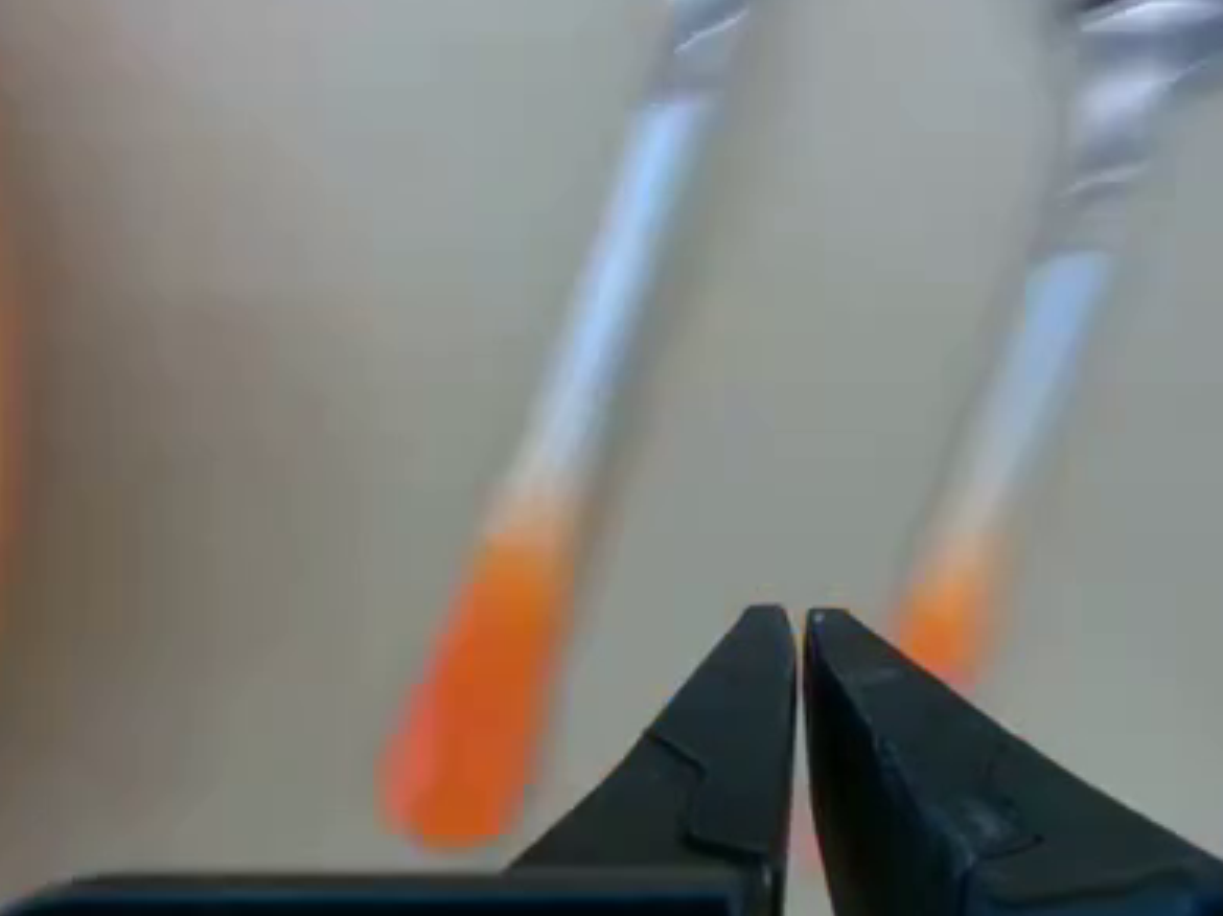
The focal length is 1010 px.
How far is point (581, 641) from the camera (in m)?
0.160
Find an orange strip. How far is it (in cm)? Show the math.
Pixel: (462, 748)
Edges: (433, 655), (546, 709)
Apparent size = sqrt((546 - 433)^2 + (709 - 655)^2) = 125 px
Real size: about 2.0 cm
Distance = focal length * real size / apparent size = 1010 * 2.0 / 125 = 16.2 cm
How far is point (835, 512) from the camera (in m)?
0.158
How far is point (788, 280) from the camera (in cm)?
14.8
